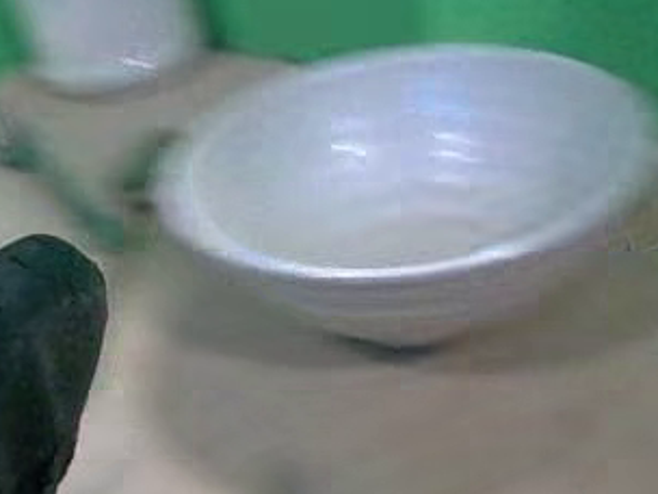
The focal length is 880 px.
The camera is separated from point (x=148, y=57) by 52.1cm.
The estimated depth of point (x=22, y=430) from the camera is 7.7cm.
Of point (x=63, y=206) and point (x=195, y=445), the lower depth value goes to point (x=195, y=445).
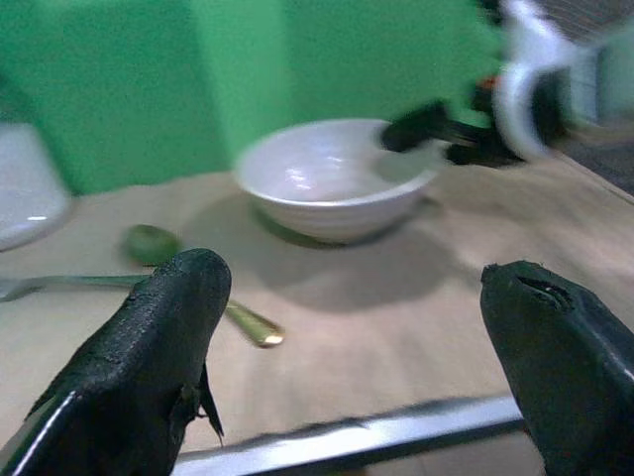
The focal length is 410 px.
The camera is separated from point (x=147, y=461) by 6.3cm.
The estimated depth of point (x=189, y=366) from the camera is 7.5cm.
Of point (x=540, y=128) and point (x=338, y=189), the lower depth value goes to point (x=540, y=128).
